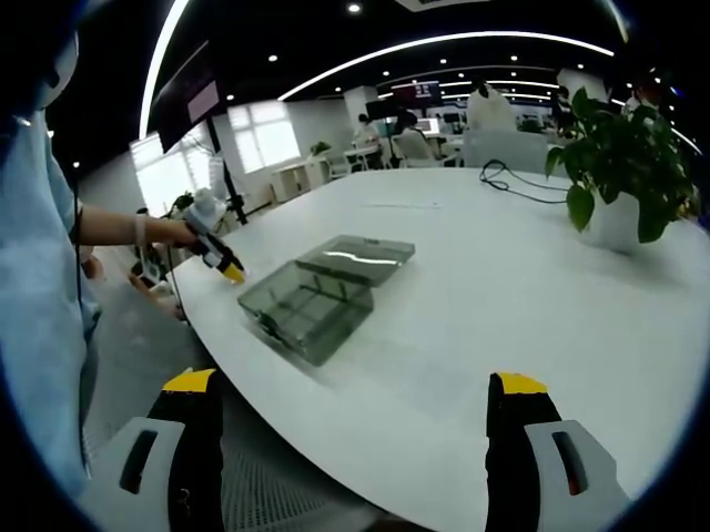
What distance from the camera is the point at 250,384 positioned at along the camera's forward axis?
23.4 cm

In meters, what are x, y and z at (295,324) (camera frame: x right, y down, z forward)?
(-0.082, 0.072, 0.310)

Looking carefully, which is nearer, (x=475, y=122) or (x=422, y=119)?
(x=475, y=122)

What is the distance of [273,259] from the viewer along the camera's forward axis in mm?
517

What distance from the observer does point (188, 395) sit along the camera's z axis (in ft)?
0.23

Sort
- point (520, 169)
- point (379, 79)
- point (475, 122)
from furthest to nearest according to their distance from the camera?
1. point (379, 79)
2. point (475, 122)
3. point (520, 169)

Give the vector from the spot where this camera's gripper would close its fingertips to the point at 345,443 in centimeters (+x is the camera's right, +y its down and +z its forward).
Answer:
(-1.2, 8.5, 3.6)

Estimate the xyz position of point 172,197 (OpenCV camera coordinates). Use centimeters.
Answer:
(-352.5, -142.5, 336.0)

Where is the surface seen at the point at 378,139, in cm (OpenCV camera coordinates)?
(42.8, -242.0, 379.5)

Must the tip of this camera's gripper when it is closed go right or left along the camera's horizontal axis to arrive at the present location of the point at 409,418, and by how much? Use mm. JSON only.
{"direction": "right", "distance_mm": 43}

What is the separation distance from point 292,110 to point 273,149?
47.35 inches

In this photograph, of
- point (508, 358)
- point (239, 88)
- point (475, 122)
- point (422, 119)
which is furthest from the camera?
point (239, 88)

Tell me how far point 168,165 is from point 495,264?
5189mm

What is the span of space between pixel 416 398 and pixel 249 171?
5289mm

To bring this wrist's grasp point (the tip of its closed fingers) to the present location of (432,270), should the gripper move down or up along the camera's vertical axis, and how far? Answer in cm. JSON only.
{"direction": "up", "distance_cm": 6.3}

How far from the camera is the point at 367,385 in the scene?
21.1 centimetres

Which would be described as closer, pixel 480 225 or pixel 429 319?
pixel 429 319

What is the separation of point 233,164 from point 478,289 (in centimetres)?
517.6

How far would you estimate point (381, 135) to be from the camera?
3.66 meters

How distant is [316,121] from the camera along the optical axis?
201.27 inches

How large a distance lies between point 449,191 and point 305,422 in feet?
2.38

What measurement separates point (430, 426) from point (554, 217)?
0.54m

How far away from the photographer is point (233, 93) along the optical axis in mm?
3376

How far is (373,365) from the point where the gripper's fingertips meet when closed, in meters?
0.11

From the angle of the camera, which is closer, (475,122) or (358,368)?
(358,368)

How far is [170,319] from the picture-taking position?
31.9cm

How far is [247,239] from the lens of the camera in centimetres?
70.6
